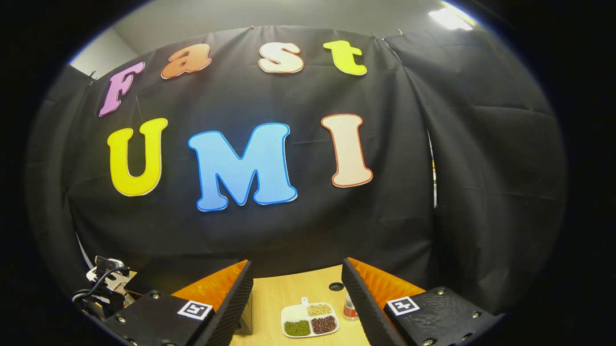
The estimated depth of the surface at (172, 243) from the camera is 488 millimeters.
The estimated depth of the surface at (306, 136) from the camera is 597 millimeters.
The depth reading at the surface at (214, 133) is 531 millimeters.
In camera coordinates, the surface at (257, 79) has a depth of 551 millimeters.
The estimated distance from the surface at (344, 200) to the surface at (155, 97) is 852 millimeters.
